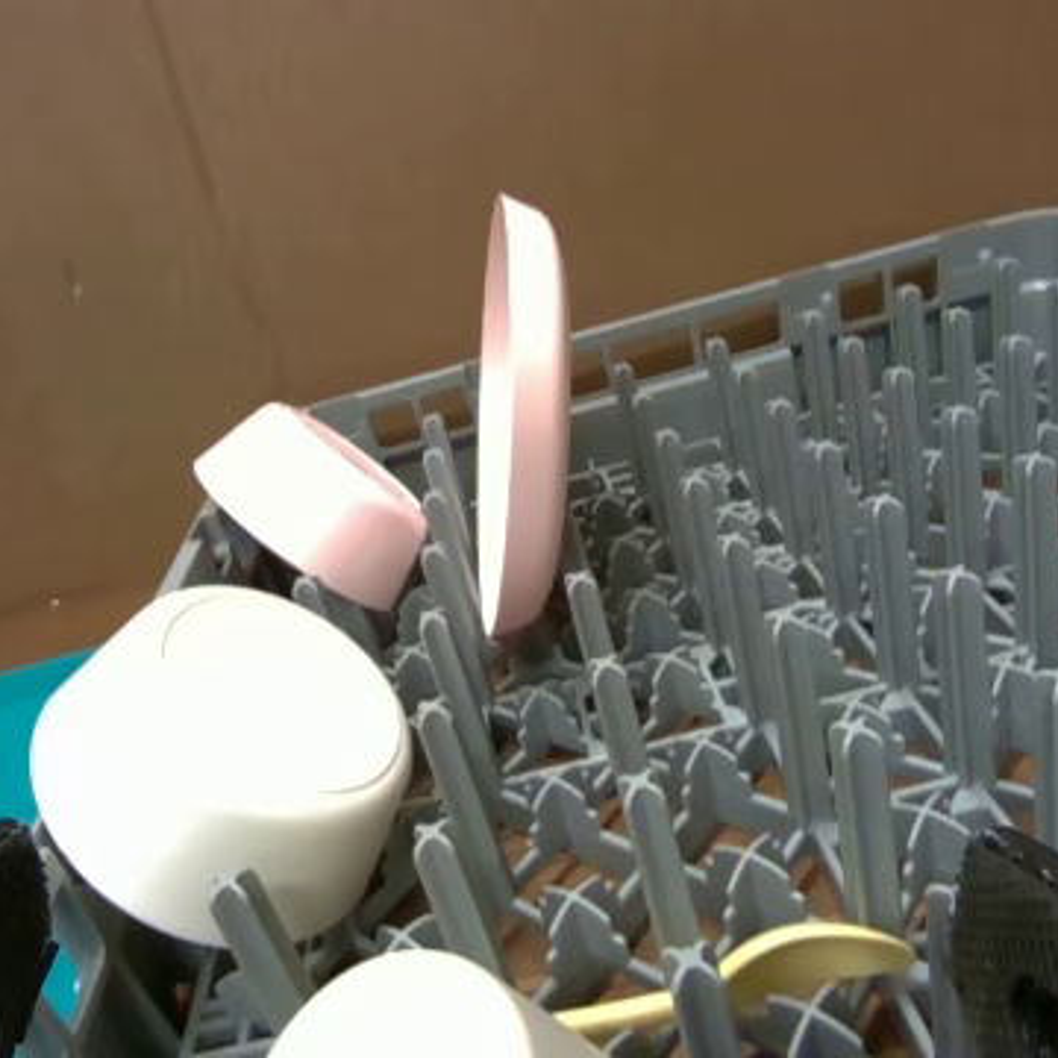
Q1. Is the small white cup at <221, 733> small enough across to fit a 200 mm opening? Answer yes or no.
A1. yes

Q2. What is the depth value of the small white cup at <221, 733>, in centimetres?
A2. Maybe 27.4 cm.

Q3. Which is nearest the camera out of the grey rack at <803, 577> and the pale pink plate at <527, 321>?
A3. The pale pink plate is closer to the camera.

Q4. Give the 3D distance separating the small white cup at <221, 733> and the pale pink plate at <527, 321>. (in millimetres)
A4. About 169 mm, straight-line.

